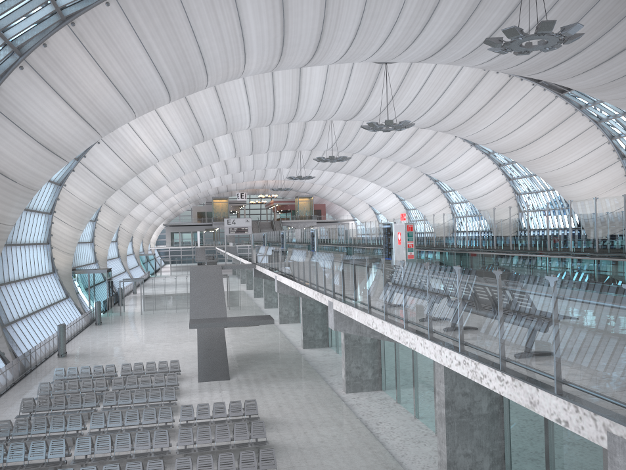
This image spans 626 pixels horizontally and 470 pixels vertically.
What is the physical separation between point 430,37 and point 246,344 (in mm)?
20615

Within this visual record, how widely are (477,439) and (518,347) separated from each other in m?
9.79

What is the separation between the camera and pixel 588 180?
53.1m

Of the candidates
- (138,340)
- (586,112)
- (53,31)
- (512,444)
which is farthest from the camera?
(586,112)

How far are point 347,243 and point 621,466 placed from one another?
32.7 meters

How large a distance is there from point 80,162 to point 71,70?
18.5m

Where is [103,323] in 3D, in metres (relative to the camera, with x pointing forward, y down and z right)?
(46.45, 7.00, -16.67)

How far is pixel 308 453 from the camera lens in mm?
17340

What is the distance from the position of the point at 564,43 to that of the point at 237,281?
35.4m

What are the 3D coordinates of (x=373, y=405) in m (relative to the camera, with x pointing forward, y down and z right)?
(22.39, 6.53, 2.32)

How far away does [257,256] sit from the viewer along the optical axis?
31104 millimetres

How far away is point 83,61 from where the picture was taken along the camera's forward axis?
24.7 m

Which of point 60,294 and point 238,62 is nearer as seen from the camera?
point 238,62

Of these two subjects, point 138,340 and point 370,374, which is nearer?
point 370,374

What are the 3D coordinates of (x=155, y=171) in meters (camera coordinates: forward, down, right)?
(62.22, -6.74, -16.84)

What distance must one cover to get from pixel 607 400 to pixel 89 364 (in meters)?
30.4

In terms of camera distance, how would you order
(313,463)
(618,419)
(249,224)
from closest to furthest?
(618,419)
(313,463)
(249,224)

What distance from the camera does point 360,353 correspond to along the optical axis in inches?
956

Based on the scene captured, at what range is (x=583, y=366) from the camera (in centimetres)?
480

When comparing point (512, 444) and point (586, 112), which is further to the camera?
point (586, 112)

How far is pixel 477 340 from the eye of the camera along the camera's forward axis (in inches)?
261

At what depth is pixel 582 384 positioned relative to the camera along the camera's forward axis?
4816mm

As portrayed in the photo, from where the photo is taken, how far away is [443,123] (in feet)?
171
